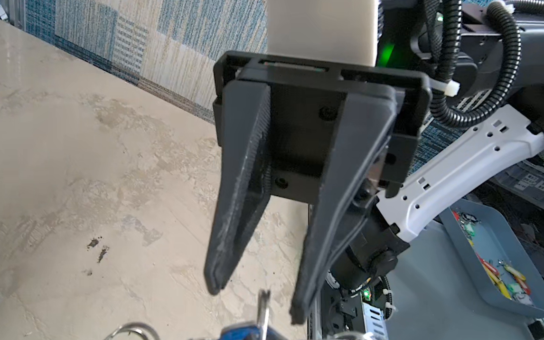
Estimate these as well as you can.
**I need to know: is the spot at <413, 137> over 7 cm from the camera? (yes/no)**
Yes

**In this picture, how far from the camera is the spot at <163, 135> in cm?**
60.0

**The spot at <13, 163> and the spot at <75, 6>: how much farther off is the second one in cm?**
23.1

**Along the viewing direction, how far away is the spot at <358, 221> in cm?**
15.2

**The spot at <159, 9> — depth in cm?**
63.9

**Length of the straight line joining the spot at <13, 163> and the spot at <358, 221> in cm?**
47.9

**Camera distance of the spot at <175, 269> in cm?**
42.6

